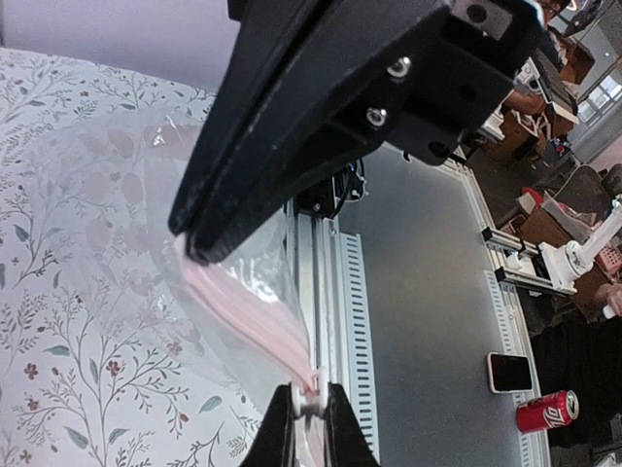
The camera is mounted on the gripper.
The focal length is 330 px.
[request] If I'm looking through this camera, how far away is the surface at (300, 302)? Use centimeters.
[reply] 43.1 centimeters
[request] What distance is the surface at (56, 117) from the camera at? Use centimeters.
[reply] 40.9 centimeters
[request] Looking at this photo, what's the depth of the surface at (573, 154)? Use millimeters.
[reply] 3577 millimeters
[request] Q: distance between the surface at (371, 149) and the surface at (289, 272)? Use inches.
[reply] 13.8 inches
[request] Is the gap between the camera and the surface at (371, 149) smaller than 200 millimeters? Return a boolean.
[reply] True
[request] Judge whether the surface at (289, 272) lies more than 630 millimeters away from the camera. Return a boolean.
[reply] False
